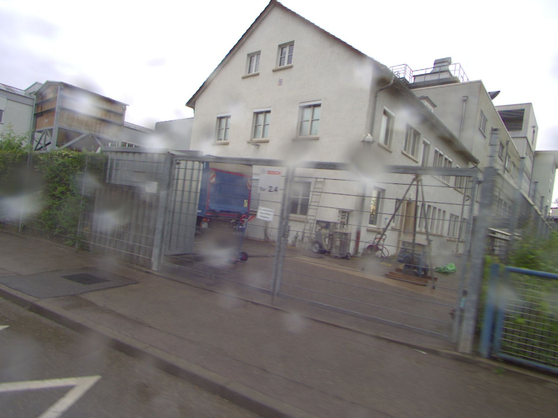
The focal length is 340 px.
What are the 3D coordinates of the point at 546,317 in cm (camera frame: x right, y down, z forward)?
(316, 124, 412)

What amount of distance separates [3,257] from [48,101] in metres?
8.95

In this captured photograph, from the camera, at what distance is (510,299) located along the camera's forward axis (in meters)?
4.06

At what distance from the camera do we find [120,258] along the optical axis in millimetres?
7110

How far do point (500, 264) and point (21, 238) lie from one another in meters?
10.5

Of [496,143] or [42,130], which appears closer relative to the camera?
[496,143]

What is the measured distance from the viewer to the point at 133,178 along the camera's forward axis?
7437mm

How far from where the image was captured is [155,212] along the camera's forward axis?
6719mm

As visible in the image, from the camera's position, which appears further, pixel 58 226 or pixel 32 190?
pixel 32 190

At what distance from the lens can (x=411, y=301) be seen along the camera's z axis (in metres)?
6.72

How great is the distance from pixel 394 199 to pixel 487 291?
1154 cm

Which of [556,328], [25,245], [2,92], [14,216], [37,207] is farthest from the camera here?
[2,92]

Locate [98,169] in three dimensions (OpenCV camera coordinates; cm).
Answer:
(-405, -86, 765)

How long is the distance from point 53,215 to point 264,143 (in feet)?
32.1

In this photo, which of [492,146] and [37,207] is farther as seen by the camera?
[37,207]

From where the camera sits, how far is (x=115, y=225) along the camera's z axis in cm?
727

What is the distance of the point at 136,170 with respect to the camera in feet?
23.9

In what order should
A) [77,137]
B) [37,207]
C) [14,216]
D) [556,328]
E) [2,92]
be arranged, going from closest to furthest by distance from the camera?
[556,328], [37,207], [14,216], [77,137], [2,92]

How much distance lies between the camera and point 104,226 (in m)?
7.39

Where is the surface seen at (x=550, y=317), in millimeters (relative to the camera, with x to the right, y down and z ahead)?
(3151, 1223, 4047)

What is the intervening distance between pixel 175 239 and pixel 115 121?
916cm

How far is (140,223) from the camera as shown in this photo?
691 centimetres

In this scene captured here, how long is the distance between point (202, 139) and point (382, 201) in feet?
34.0
